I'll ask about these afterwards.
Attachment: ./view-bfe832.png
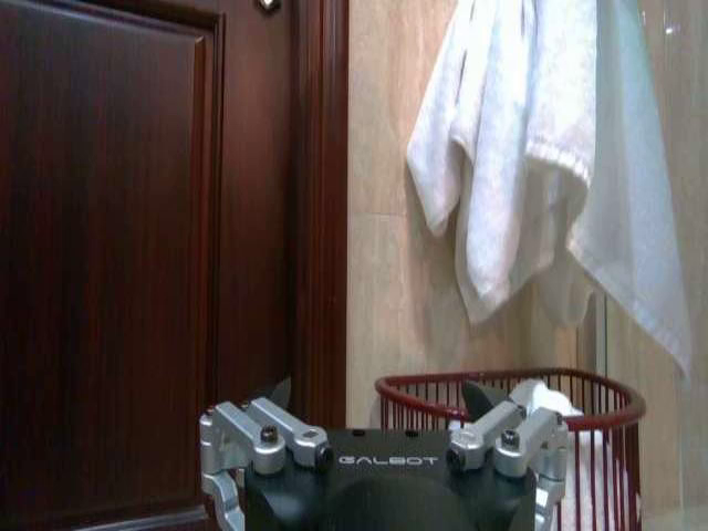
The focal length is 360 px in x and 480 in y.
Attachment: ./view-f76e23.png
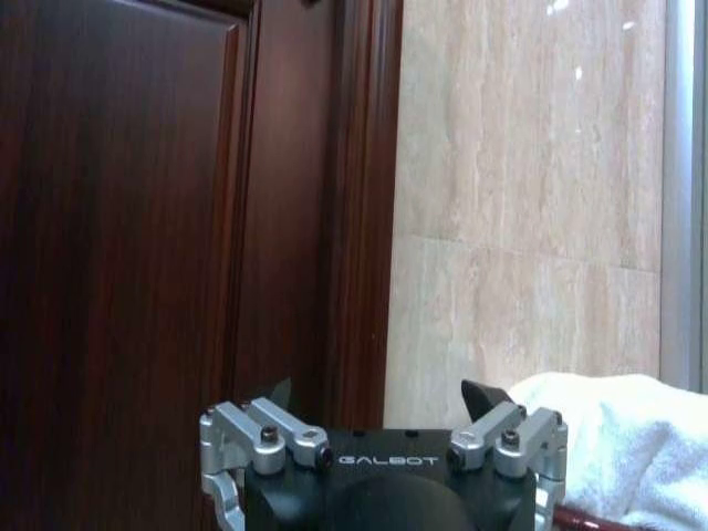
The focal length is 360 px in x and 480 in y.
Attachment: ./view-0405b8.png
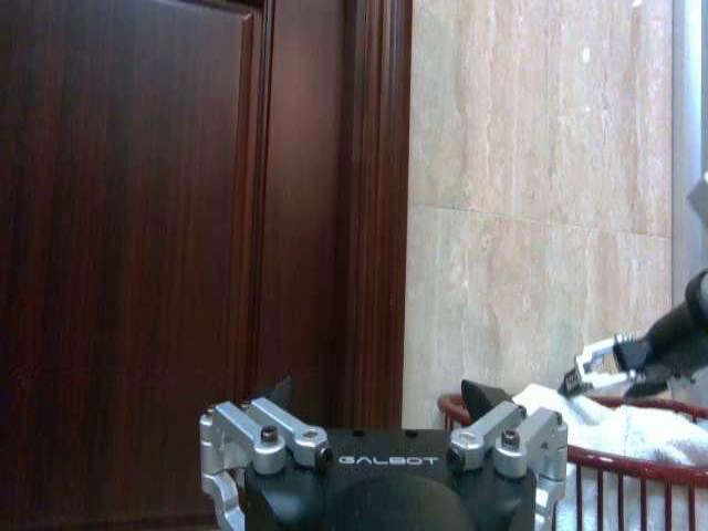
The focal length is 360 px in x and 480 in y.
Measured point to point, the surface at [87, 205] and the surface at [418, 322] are 47.4 centimeters apart.
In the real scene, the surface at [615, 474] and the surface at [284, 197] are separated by 47.0 centimeters, point to point.
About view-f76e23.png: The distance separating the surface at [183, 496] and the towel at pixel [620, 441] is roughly 52.0 centimeters.
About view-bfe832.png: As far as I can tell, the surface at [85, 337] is 53.5 centimeters from the camera.
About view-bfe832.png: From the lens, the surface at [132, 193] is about 55.9 centimeters away.
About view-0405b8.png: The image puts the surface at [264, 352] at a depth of 54.0 centimeters.
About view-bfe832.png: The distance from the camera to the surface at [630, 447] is 43.0 centimeters.
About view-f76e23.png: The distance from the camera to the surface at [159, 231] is 49.7 centimeters.
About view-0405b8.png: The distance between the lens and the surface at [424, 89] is 51.3 centimeters.
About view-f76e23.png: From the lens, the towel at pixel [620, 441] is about 31.1 centimeters away.
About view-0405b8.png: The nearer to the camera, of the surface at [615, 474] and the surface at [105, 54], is the surface at [615, 474].
